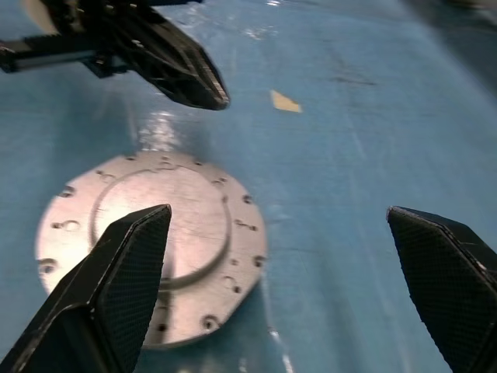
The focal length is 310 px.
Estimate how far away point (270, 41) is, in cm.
36.9
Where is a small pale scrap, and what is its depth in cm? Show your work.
Location: (282, 102)
Edges: (272, 97), (302, 112)
Apparent size = sqrt((302 - 272)**2 + (112 - 97)**2) = 34 px
Physical size ~ 3.2 cm
Distance from the camera = focal length * physical size / apparent size = 310 * 3.2 / 34 = 29.2 cm
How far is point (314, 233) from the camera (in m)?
0.21
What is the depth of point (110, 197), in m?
0.14
